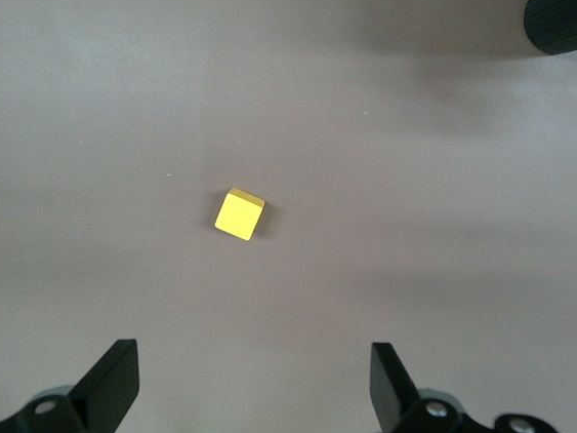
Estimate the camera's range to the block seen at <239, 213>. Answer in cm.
roughly 51.6 cm
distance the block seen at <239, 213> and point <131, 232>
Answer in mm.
roughly 178 mm
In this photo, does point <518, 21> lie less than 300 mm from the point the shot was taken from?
no
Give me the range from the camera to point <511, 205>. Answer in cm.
roughly 55.5 cm
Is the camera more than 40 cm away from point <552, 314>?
yes
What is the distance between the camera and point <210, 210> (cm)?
roughly 56.6 cm
